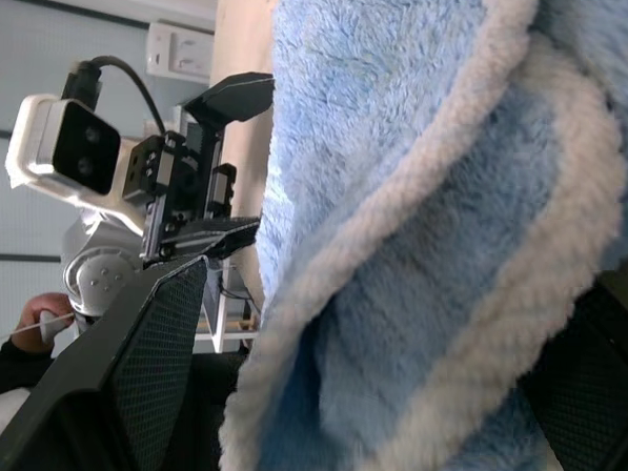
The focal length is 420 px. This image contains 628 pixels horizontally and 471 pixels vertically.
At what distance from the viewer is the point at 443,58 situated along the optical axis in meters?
0.065

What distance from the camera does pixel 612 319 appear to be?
0.216ft

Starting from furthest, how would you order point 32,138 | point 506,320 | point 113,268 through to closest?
1. point 113,268
2. point 32,138
3. point 506,320

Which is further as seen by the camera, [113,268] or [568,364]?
[113,268]

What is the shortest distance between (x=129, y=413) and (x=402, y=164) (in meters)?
0.056

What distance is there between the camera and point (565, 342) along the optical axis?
0.233 feet

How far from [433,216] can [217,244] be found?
5.88 inches

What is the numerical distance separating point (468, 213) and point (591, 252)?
0.017 m

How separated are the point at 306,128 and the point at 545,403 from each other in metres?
0.073

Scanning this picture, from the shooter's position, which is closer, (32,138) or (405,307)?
(405,307)

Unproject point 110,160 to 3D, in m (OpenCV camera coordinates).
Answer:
(-0.111, -0.041, 0.223)

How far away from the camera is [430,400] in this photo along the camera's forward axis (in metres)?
0.061

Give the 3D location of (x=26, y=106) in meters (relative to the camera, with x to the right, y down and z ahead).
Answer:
(-0.140, -0.063, 0.197)

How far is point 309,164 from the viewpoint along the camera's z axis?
0.092 m

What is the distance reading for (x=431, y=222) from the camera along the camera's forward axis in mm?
67

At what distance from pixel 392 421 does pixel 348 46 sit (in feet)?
0.231

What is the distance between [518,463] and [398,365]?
0.039 m

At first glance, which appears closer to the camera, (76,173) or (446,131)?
(446,131)

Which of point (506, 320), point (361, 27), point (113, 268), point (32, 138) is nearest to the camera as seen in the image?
point (506, 320)

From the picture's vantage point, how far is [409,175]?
62 millimetres

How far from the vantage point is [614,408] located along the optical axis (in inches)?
2.39

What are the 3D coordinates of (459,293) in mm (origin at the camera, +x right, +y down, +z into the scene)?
(22, 9, 62)

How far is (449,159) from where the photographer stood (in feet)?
0.203
